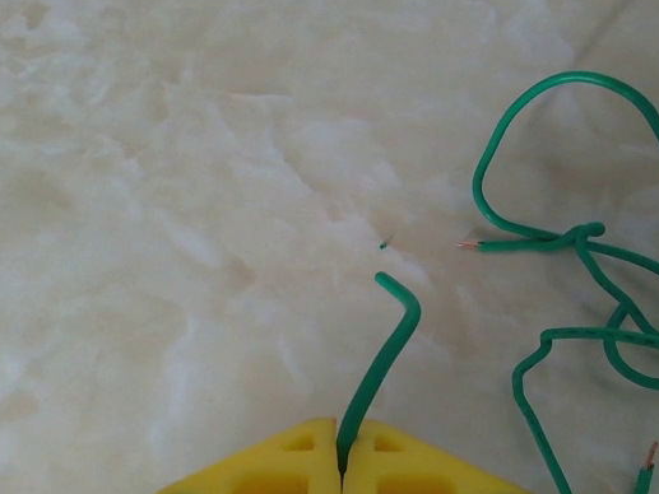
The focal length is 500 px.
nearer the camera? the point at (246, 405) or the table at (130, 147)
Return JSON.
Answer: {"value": "point at (246, 405)"}
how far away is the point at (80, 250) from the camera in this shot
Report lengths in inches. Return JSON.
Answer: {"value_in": 6.6}
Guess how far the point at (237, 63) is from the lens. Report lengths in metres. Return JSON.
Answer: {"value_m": 0.190}
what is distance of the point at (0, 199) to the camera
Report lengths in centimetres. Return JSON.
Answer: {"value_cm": 17.9}
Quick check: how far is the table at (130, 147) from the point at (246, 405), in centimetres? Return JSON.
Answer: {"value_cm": 10.1}
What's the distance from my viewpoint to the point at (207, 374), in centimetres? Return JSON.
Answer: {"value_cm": 15.0}
